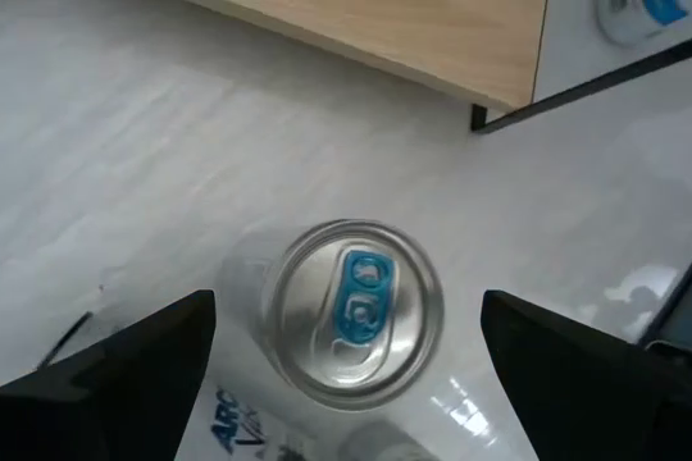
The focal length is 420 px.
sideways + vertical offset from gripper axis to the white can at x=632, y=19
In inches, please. Right by 9.1 in, up by 4.0 in
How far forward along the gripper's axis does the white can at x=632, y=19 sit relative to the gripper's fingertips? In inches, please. ~9.7 in
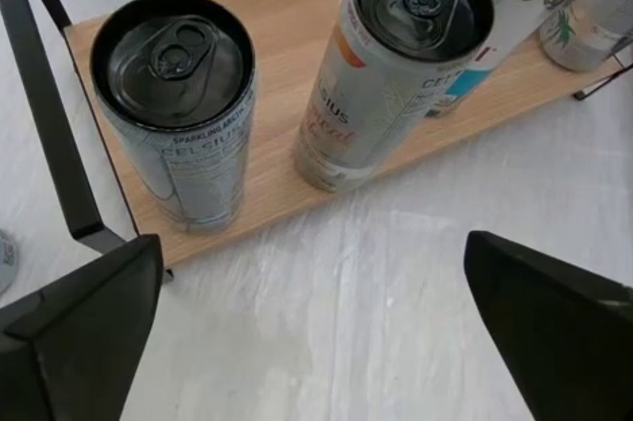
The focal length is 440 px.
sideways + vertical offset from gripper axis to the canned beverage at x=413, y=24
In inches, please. Right by 1.6 in, up by 2.2 in
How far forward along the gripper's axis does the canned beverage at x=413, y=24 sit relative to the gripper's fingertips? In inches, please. ~3.0 in
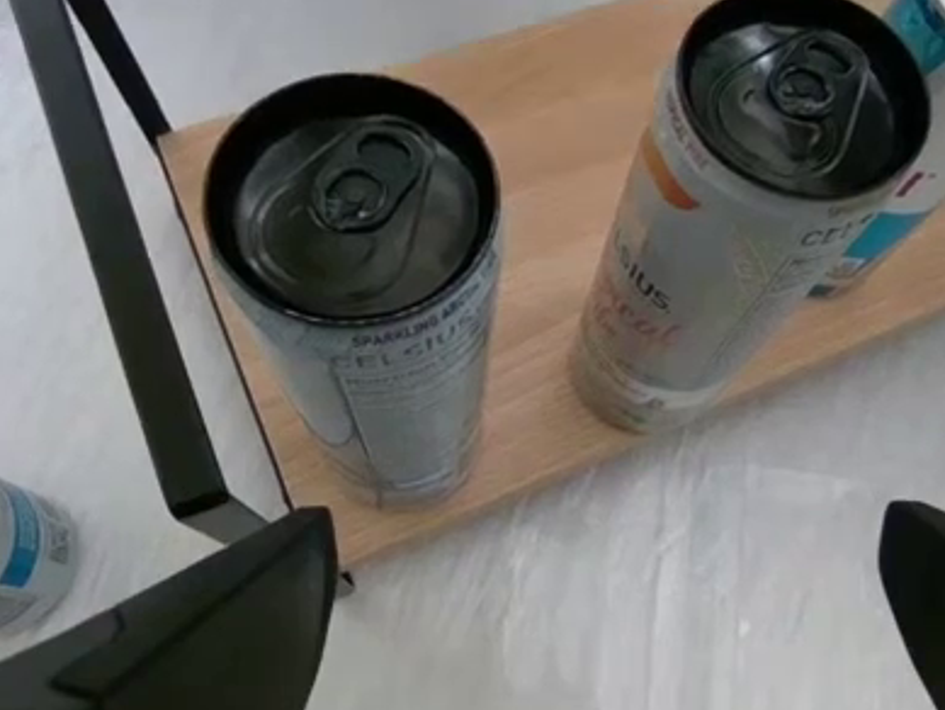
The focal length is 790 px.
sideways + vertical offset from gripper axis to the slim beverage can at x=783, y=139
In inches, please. Right by 1.6 in, up by 2.1 in
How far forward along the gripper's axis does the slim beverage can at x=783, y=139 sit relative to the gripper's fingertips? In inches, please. ~3.0 in
